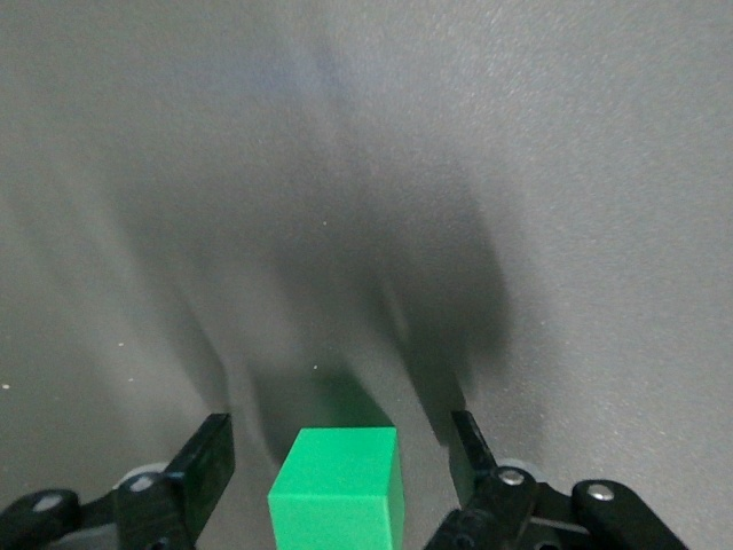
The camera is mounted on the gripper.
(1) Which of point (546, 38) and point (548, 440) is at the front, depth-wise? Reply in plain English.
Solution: Point (546, 38) is closest.
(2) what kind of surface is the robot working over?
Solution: It's a plain grey, slightly speckled surface with soft shadows on it.
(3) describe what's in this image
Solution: A wrist camera view shows a bright green block between two black gripper fingers, over a grey surface with blurry shadows.
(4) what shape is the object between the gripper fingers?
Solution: It's shaped like a cube.
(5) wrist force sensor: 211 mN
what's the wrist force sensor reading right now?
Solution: 211 mN
